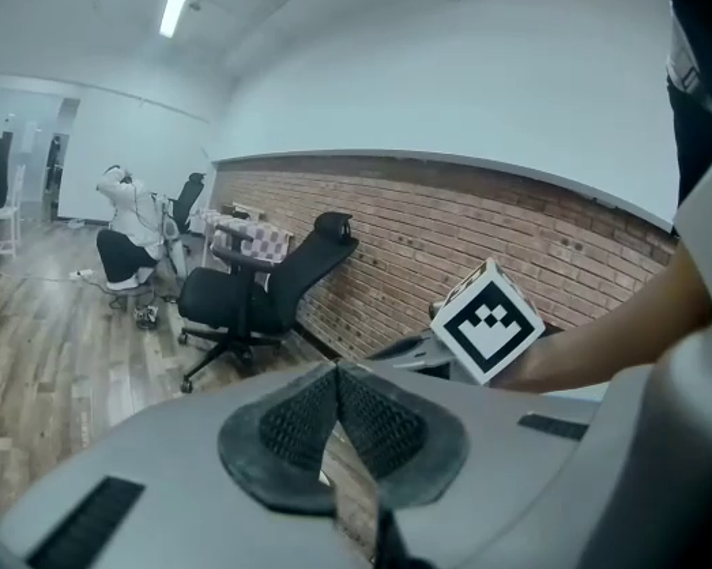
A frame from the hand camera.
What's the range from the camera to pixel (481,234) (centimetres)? Roughly 91.9 cm
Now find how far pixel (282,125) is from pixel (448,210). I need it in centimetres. Roughly 169.8 cm
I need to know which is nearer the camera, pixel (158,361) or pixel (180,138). Pixel (158,361)
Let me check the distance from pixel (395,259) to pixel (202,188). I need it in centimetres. Roughly 271.5 cm
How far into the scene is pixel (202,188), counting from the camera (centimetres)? Roughly 212.6 cm
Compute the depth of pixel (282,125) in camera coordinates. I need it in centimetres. Roughly 152.6 cm
